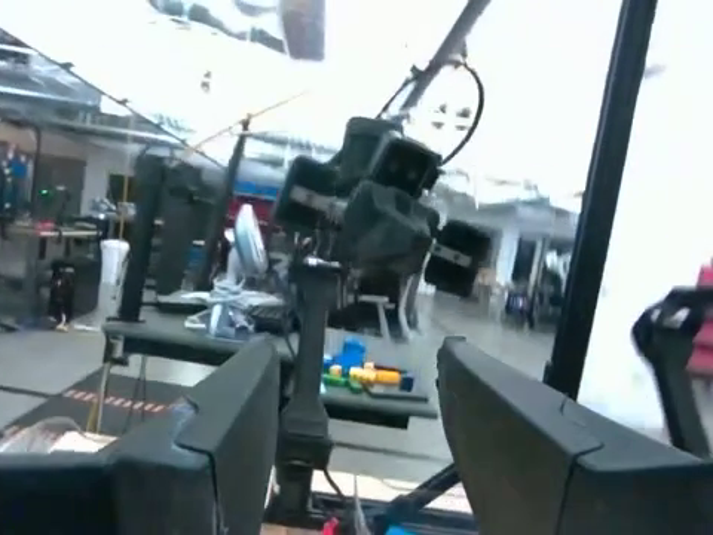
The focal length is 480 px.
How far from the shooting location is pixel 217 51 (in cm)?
429.3

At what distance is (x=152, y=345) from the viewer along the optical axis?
1.051 meters

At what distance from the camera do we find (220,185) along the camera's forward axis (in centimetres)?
120.7

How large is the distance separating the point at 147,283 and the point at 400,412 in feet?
2.274

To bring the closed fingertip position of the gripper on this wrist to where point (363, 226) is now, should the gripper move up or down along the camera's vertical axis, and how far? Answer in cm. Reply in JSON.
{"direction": "up", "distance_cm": 5.2}

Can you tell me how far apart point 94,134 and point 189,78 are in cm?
121.1

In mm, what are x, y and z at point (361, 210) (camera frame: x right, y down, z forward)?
(3, -44, 378)

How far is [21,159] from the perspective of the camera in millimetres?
4515

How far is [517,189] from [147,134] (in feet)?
11.896

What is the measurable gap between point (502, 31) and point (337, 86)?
1391mm

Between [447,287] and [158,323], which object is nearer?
[447,287]

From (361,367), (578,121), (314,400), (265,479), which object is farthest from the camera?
(578,121)

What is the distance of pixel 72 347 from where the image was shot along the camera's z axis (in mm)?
3862

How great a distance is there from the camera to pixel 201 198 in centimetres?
131.9

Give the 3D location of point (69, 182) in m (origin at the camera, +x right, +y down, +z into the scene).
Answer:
(-2.958, -0.878, 4.695)

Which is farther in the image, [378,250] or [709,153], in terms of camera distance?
[709,153]

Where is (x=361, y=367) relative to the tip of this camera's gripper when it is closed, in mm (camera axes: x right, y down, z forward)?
(9, 239, 1135)

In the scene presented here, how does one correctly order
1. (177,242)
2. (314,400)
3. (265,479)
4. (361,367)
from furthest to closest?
(177,242) → (361,367) → (314,400) → (265,479)

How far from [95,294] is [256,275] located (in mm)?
4690

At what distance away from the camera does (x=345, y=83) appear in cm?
423.1

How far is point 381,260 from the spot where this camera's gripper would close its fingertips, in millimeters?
262

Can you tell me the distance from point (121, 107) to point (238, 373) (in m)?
5.416

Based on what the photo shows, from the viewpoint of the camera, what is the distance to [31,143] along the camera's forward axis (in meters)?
4.550

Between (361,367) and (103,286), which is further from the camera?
(103,286)

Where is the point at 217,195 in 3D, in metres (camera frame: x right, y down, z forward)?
(-0.357, -0.184, 1.208)

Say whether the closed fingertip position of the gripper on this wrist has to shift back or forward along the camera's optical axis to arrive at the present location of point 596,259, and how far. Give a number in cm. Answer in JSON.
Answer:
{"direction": "forward", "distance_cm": 58.3}

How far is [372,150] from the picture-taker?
0.438 metres
